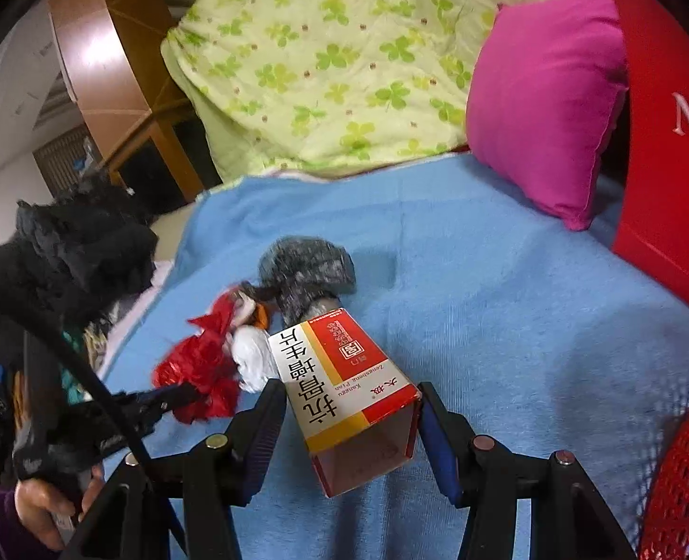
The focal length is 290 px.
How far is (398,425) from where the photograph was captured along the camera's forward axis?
10.2 cm

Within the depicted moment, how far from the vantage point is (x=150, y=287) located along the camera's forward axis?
63.4 centimetres

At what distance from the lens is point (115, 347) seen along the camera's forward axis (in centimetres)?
44.9

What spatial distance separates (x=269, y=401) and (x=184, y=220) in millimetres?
818

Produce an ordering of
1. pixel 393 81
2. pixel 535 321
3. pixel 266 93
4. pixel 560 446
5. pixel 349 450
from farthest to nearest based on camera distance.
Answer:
pixel 266 93 > pixel 393 81 > pixel 535 321 > pixel 560 446 > pixel 349 450

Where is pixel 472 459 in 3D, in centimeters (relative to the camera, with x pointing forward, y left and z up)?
(6.4, -3.6, -4.9)

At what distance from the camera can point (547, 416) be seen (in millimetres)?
138

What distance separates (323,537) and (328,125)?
843 mm

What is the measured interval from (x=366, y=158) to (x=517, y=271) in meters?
0.56

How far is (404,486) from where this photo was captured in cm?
13.9

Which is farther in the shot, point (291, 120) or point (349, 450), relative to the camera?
point (291, 120)

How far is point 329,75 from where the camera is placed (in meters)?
0.72

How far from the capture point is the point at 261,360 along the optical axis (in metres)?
0.23

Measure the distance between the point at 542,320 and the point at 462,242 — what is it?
0.13 metres

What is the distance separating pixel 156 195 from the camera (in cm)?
91.5

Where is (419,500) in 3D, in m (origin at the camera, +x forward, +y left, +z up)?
(0.129, -0.044, -0.127)

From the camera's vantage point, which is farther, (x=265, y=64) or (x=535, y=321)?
(x=265, y=64)
